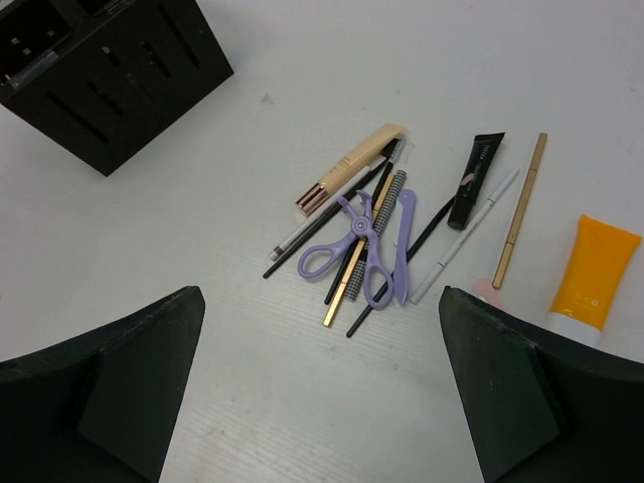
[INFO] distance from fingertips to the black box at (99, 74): 0.333 m
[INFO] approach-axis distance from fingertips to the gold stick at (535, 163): 0.199 m
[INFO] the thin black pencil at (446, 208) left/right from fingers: 0.112 m right
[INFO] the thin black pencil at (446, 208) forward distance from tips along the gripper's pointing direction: 0.170 m
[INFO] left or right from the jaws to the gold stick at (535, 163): right
